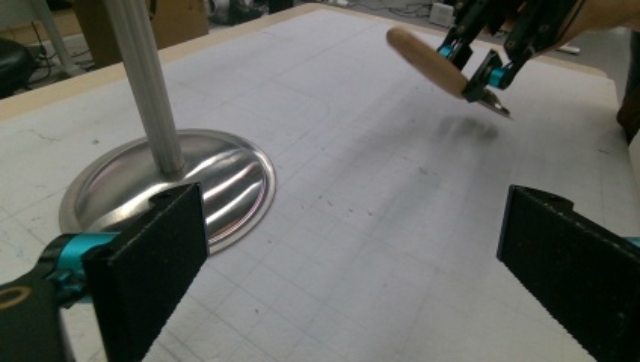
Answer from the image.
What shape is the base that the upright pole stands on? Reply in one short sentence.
The base is a flat, round disc.
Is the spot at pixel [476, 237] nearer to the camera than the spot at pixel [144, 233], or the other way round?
the spot at pixel [144, 233]
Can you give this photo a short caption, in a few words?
Robot grippers over a white work table
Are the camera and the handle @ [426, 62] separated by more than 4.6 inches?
yes
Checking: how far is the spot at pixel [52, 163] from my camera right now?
roughly 10.2 inches
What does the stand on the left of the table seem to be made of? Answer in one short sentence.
It seems to be made of shiny metal.
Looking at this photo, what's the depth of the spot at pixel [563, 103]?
roughly 16.2 inches
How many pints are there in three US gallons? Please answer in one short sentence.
There are 24 US pints in three US gallons.
